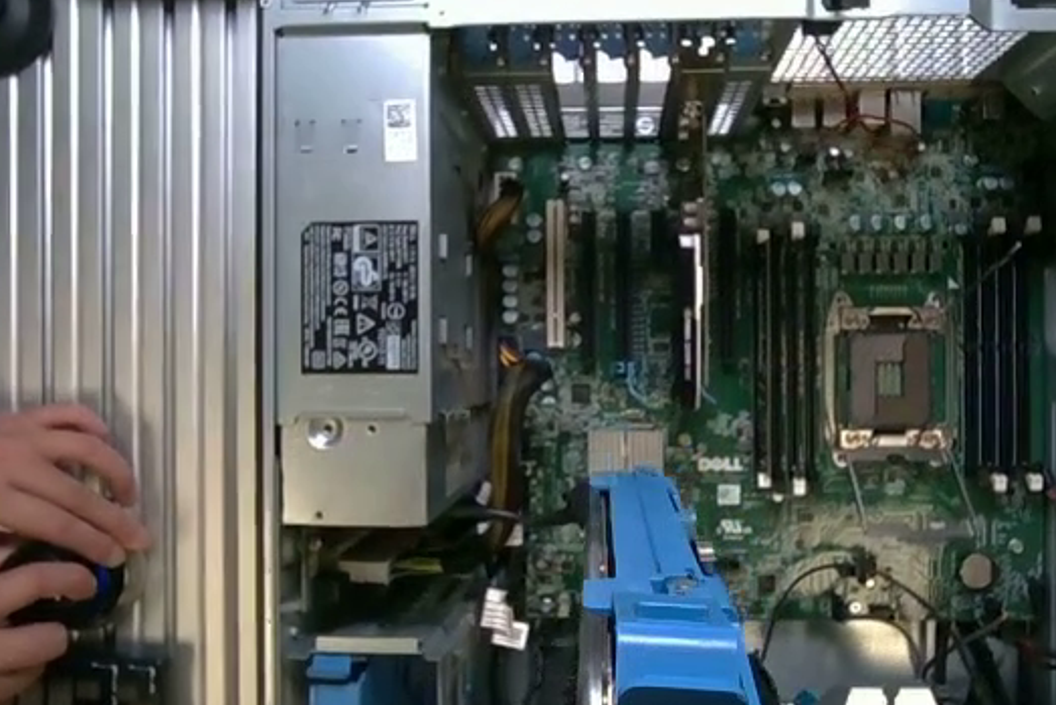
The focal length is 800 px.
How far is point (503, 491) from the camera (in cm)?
40.2
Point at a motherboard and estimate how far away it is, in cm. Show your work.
Location: (806, 334)
Opposite edges: (768, 126), (774, 607)
Size in pixels = √((774 − 768)² + (607 − 126)²) = 481 px
Real size ≈ 28.8 cm
Distance = focal length × real size ÷ size in pixels = 800 × 28.8 ÷ 481 = 47.9 cm
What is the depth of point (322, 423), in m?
0.34
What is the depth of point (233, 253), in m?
0.52
